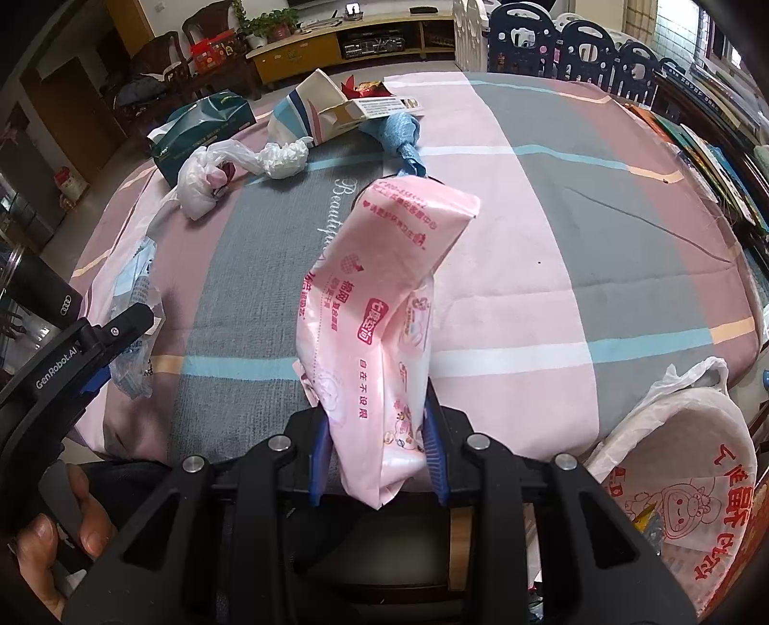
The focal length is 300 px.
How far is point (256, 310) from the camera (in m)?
0.202
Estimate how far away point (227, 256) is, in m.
0.234
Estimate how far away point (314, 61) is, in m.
1.516
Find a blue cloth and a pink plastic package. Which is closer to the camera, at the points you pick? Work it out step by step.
Blue cloth: at (396, 131), depth ≈ 22.5 cm
Pink plastic package: at (366, 293), depth ≈ 10.4 cm
Comparison: 10.4 < 22.5
Closer to the camera: pink plastic package
